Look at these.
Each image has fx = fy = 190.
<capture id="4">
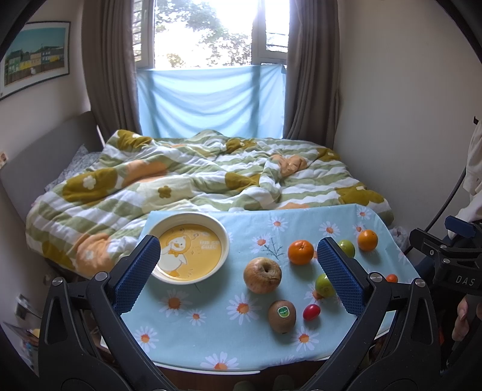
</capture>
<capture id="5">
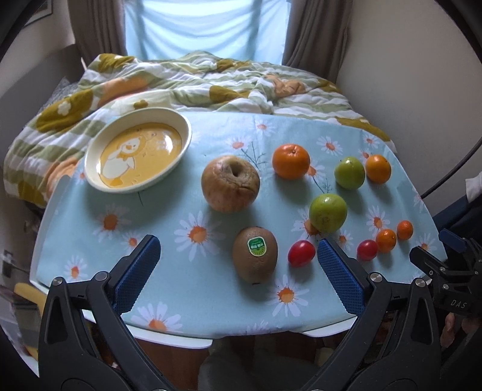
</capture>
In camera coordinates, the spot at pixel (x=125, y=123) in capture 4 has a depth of 1318 mm.
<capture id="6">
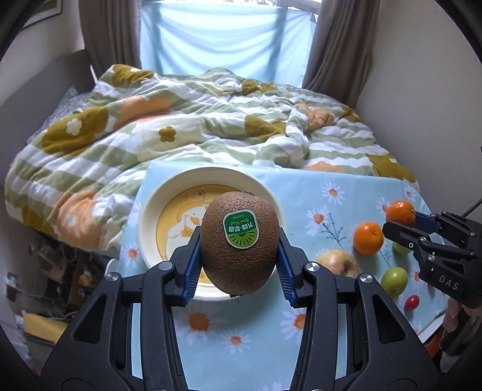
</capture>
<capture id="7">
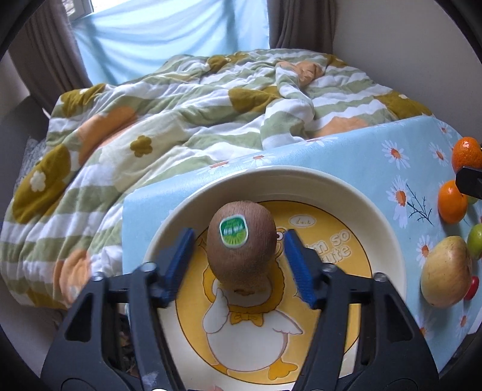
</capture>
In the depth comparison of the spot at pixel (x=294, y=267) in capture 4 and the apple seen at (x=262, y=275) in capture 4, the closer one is the apple seen at (x=262, y=275) in capture 4.
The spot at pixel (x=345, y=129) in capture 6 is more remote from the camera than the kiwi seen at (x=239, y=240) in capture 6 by 741 mm.
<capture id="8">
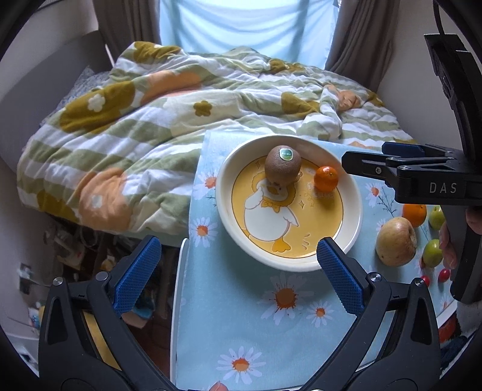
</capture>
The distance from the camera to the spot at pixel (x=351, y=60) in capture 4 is 944 mm.
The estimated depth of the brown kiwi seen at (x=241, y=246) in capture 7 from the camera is 93 mm.
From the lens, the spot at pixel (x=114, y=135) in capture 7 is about 493 mm away.
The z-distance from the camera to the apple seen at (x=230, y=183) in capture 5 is 198 mm.
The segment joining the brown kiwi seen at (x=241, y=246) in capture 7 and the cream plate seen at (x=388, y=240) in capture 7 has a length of 117 mm.
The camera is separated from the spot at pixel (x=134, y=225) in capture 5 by 218 mm.
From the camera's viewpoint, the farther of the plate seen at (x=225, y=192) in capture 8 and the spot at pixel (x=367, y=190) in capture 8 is the spot at pixel (x=367, y=190) in capture 8.
